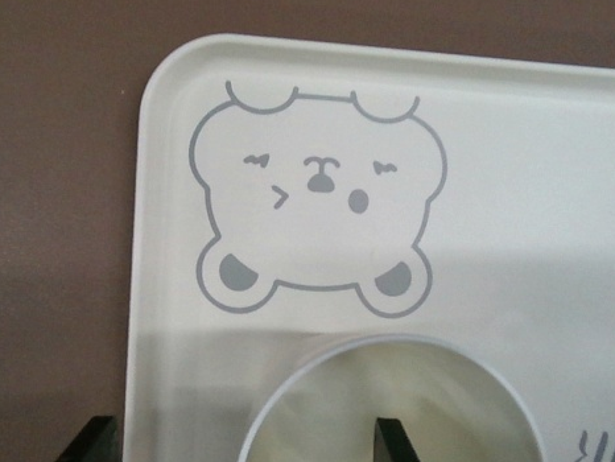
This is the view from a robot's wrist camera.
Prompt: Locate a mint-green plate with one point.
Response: Mint-green plate not visible.

Prompt: Which object has the greater depth, the spot at (x=578, y=139) or the spot at (x=334, y=457)?
Response: The spot at (x=578, y=139).

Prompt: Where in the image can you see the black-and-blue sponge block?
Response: Black-and-blue sponge block not visible.

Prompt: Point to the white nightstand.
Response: No white nightstand in view.

Prompt: Any cup in view? Yes or no?
Response: Yes.

